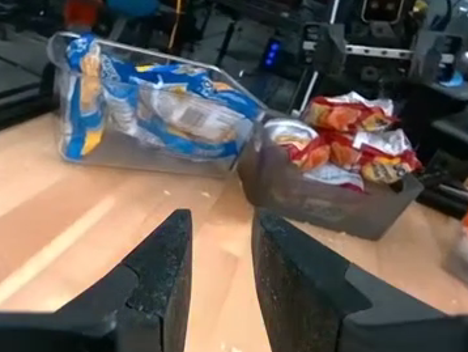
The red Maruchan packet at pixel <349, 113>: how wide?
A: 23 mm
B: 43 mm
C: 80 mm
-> B
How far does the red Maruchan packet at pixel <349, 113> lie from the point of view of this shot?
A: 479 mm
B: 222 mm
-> A
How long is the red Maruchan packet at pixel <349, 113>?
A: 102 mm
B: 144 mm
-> A
